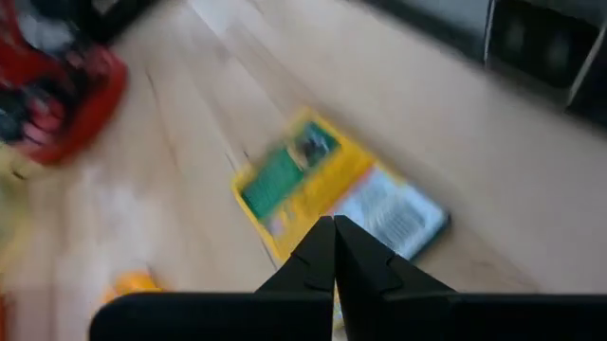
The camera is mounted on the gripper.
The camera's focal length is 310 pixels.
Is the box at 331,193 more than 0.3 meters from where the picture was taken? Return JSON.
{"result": false}
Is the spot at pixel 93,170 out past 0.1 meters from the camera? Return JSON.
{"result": true}
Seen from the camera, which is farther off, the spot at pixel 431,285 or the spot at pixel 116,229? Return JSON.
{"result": "spot at pixel 116,229"}
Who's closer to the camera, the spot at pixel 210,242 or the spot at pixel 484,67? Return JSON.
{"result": "spot at pixel 484,67"}
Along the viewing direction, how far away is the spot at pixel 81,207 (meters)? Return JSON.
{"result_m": 0.274}
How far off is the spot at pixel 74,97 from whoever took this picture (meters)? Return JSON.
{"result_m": 0.299}
